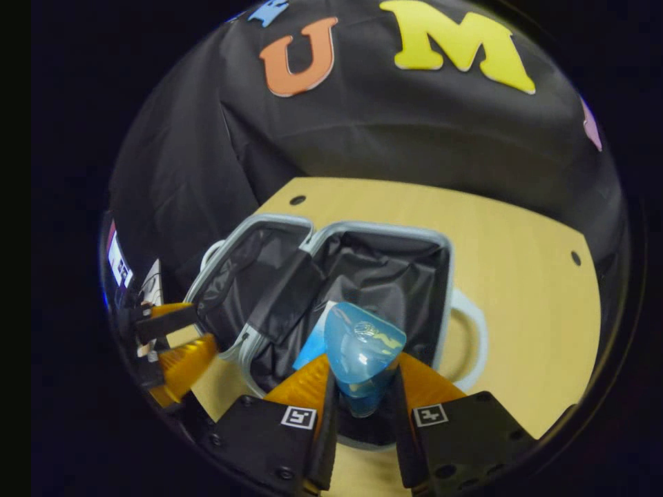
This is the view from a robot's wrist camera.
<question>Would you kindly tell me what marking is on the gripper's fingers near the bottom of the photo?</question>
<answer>Black-and-white square markers</answer>
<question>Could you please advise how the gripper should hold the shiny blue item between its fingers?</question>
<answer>Hold it gently but steadily so that it isn't squashed or dropped.</answer>
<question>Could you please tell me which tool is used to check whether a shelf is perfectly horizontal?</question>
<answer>A spirit level</answer>
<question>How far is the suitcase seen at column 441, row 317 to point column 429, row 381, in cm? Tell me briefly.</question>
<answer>roughly 17.0 cm</answer>
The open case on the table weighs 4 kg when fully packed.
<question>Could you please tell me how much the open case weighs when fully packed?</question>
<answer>4 kg</answer>
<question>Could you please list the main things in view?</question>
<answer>Open case, shiny blue item, gripper fingers, table, black cloth, colorful letters</answer>
